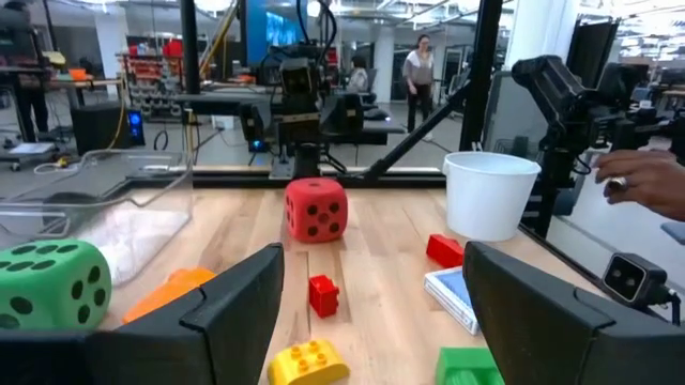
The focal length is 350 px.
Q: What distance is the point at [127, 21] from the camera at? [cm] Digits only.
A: 454.3
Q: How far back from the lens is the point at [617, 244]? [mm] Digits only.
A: 2485
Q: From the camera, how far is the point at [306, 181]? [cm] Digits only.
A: 53.8
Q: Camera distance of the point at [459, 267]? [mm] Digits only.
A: 432
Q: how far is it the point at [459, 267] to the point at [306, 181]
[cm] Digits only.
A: 25.5
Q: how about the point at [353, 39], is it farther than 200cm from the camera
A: Yes
